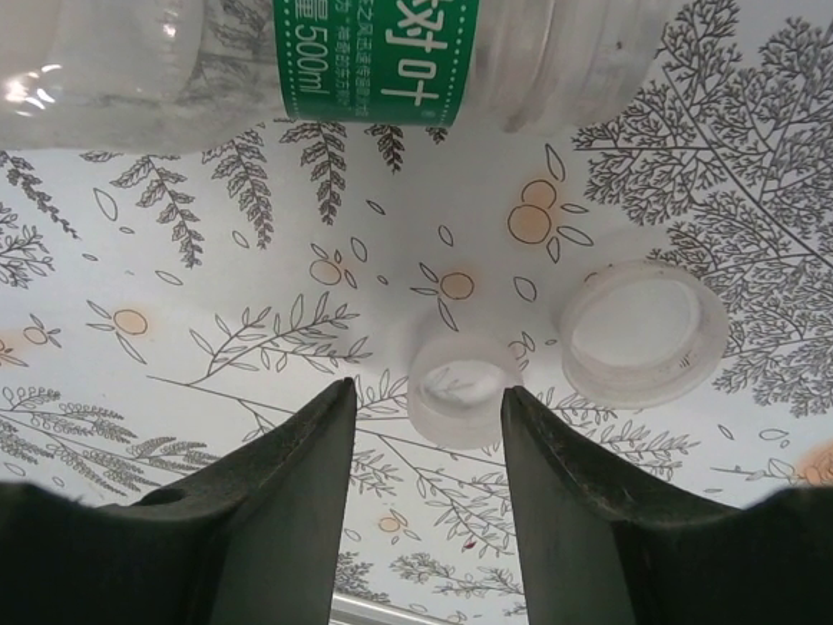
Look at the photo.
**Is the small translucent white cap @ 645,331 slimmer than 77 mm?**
yes

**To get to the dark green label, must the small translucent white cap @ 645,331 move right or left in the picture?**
left

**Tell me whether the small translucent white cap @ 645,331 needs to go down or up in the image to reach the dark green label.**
up

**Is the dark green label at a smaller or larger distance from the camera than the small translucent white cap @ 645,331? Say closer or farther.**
closer

